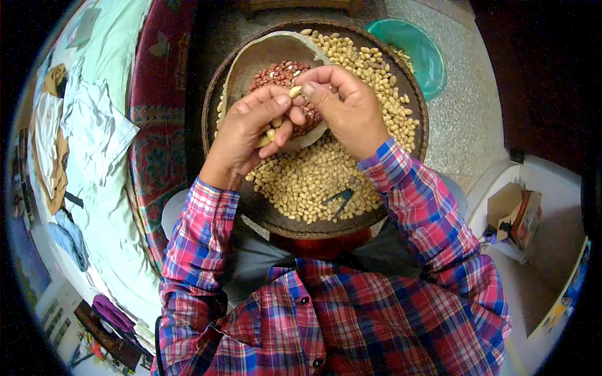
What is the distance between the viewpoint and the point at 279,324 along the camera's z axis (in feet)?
0.649

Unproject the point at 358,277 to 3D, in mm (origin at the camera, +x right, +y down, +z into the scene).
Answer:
(87, 135, 272)

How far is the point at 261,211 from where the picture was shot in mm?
434

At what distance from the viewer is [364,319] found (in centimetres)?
18.4

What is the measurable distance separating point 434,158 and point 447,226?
64.3cm

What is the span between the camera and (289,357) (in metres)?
0.149

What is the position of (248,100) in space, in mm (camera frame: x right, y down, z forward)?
(-65, -110, 206)

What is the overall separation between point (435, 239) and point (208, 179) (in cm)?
30.1

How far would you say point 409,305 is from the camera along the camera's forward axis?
18.6 cm

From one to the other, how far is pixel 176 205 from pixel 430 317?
1.396 ft

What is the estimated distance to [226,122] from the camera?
0.635 ft

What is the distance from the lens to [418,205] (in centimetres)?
19.3

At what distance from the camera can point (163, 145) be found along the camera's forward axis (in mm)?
313

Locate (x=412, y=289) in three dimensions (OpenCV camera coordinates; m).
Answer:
(0.147, 0.131, 0.201)

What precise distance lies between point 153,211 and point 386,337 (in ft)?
1.395

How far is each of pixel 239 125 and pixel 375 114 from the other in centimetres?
14.2

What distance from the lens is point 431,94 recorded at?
0.380 metres
